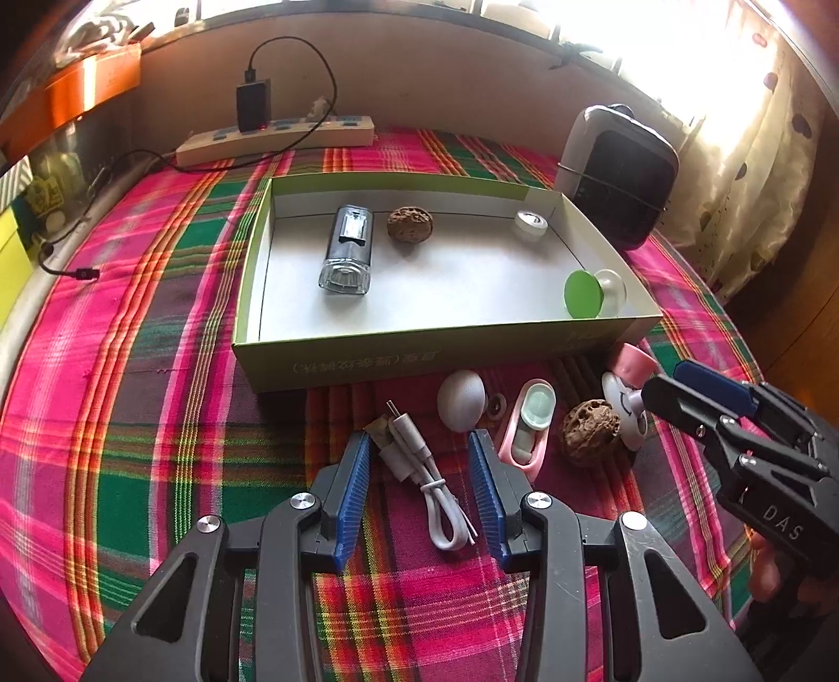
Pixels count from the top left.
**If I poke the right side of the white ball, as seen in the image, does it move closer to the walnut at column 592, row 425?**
No.

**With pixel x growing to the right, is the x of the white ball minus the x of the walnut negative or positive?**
Negative.

